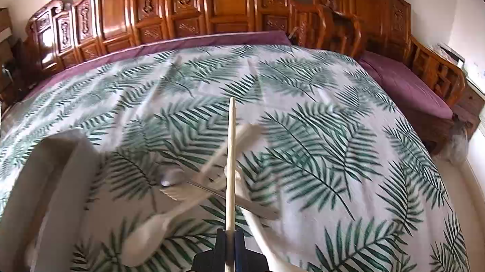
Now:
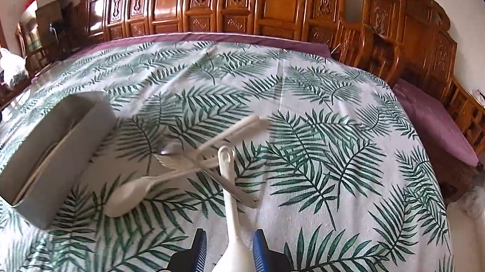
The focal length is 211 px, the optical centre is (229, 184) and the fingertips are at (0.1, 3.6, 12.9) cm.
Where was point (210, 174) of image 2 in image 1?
[223, 195]
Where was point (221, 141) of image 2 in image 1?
[222, 158]
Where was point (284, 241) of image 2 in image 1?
[313, 244]
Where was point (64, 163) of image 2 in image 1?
[60, 220]
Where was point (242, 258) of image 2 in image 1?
[286, 271]
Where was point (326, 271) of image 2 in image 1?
[356, 260]
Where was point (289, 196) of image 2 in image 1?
[305, 199]
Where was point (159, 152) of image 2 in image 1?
[160, 183]
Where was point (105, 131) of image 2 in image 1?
[92, 171]
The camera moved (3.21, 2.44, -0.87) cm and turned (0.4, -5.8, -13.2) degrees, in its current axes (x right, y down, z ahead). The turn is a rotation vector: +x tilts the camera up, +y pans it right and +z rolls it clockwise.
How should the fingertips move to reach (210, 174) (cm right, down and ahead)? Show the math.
Match in image 1: (223, 195)
Lens distortion: small
Corrected for the turn = (223, 195) rotated by (-0.4, 5.8, 13.2) degrees = (242, 197)
Parallax in x = 242 − 210 = 32 px
Pixels from centre = 242 − 229 = 13 px
Depth = (focal length × move right − pixels from centre × move ahead) ÷ parallax = (211 × 3.21 − 13 × (-0.87)) ÷ 32 = (677.31 − (-11.31)) ÷ 32 = 688.62 ÷ 32 = 21.5 cm
Right of the camera = (x − centre x) × depth ÷ focal length = (210 − 229) × 21.5 ÷ 211 = -1.9 cm
Down from the camera = (y − centre y) × depth ÷ focal length = (174 − 184) × 21.5 ÷ 211 = -1.0 cm
Offset = (right, down, depth) − fingertips = (-1.9, -1.0, 21.5) − (0.1, 3.6, 12.9) = (-2.0, -4.6, 8.6) cm
Between the fingers? no
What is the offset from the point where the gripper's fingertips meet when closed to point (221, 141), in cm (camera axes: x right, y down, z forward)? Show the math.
Match in image 1: (222, 158)
Lens distortion: small
Corrected for the turn = (222, 158) rotated by (-0.4, 5.8, 13.2) degrees = (249, 161)
Parallax in x = 249 − 221 = 28 px
Pixels from centre = 249 − 229 = 20 px
Depth = (focal length × move right − pixels from centre × move ahead) ÷ parallax = (211 × 3.21 − 20 × (-0.87)) ÷ 28 = (677.31 − (-17.4)) ÷ 28 = 694.71 ÷ 28 = 24.8 cm
Right of the camera = (x − centre x) × depth ÷ focal length = (221 − 229) × 24.8 ÷ 211 = -0.9 cm
Down from the camera = (y − centre y) × depth ÷ focal length = (141 − 184) × 24.8 ÷ 211 = -5.1 cm
Offset = (right, down, depth) − fingertips = (-0.9, -5.1, 24.8) − (0.1, 3.6, 12.9) = (-1.0, -8.7, 11.9) cm
Between the fingers? no
